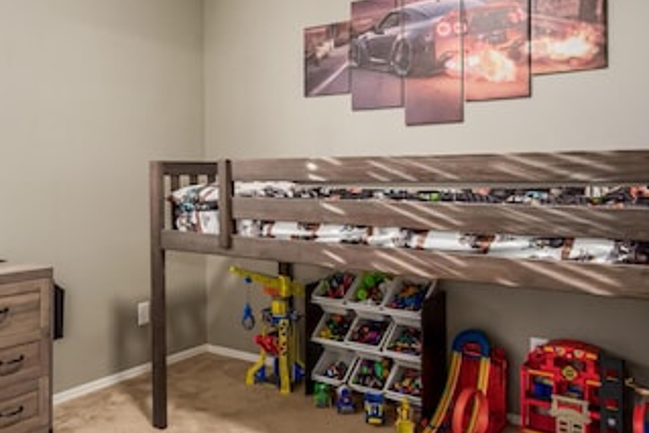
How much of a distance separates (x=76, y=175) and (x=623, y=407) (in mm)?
2754

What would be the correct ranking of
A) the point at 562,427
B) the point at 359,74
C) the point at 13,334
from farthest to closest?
the point at 359,74
the point at 562,427
the point at 13,334

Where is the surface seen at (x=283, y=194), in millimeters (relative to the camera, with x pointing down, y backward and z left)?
(-97, -2361, 177)

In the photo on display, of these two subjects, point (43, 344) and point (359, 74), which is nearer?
point (43, 344)

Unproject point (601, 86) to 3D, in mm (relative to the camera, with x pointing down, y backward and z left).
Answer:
(-585, -2725, -1191)

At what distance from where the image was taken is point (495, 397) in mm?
2864

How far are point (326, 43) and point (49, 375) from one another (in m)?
2.27

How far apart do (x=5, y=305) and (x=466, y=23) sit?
2.49 metres

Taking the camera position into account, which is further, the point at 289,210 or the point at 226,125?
the point at 226,125

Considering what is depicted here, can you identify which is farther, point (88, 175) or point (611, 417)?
point (88, 175)

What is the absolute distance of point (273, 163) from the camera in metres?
2.31

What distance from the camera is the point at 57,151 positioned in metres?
2.91

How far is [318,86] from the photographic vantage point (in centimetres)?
340

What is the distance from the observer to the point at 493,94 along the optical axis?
9.60 ft

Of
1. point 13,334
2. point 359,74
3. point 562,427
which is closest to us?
point 13,334

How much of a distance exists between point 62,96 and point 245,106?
1185 mm

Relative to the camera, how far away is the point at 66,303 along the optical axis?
298 centimetres

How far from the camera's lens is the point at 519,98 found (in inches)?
113

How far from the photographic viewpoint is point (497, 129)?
116 inches

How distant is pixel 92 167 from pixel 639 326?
274 centimetres

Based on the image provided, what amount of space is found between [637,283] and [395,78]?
1.77 metres

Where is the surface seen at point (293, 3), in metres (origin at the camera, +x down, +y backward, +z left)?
(-1.30, -3.46, 0.20)

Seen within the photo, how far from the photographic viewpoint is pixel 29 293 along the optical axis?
2.31m
